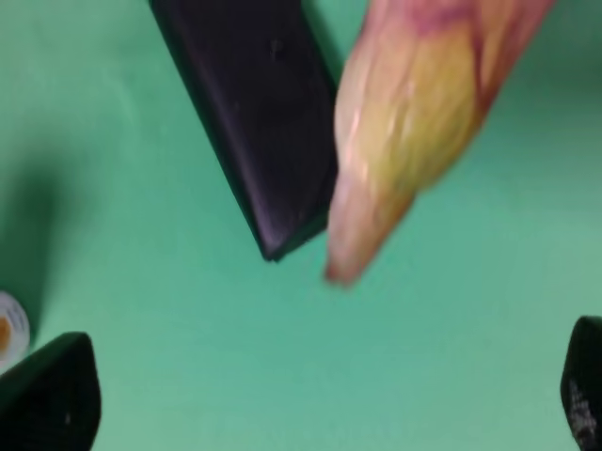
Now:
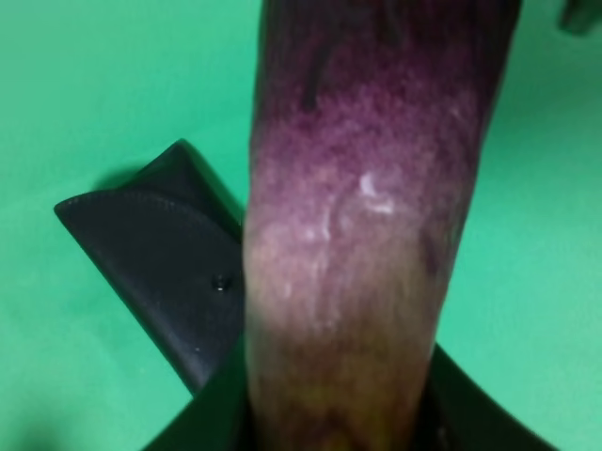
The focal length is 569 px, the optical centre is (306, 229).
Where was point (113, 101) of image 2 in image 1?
out of view
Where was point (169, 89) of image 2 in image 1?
out of view
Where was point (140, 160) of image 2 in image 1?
out of view
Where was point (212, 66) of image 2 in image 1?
out of view
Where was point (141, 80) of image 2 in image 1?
out of view
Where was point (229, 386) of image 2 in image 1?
on the gripper
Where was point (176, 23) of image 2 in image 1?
out of view
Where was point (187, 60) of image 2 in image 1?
out of view
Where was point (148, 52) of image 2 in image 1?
out of view
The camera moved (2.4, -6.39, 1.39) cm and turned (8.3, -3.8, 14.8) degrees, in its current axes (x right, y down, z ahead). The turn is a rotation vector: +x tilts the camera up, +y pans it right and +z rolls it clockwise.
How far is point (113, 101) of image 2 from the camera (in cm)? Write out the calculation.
Same point in image 1: out of view, so can't triangulate
Estimated depth ≈ 17.3 cm
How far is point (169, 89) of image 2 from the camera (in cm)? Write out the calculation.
Same point in image 1: out of view, so can't triangulate
Estimated depth ≈ 17.2 cm
